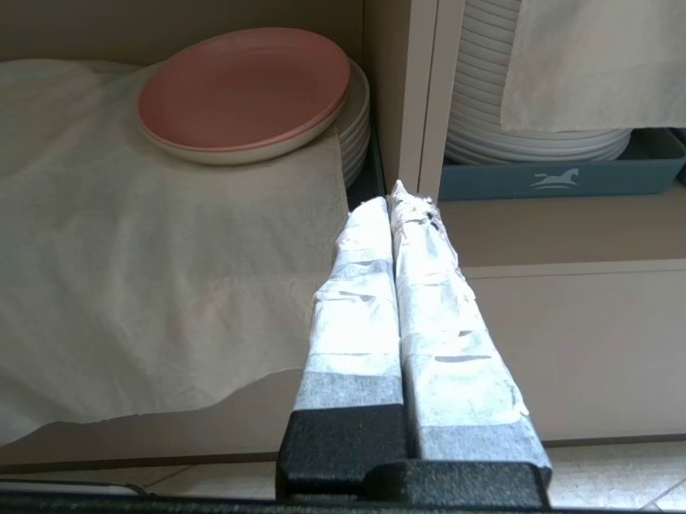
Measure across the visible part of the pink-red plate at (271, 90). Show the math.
True size ≈ 18.0 cm
Endpoints: (140, 118), (349, 74)
Apparent size = √((349 − 140)² + (118 − 74)²) = 214 px
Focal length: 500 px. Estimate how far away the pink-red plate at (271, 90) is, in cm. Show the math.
Depth = focal length × true size ÷ apparent size = 500 × 18.0 ÷ 214 = 42.1 cm
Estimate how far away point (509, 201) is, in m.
0.463
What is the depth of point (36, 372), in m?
0.447
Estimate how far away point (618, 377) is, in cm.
53.7
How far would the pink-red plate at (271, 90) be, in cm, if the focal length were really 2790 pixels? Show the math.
Depth = focal length × true size ÷ apparent size = 2790 × 18.0 ÷ 214 = 234.7 cm
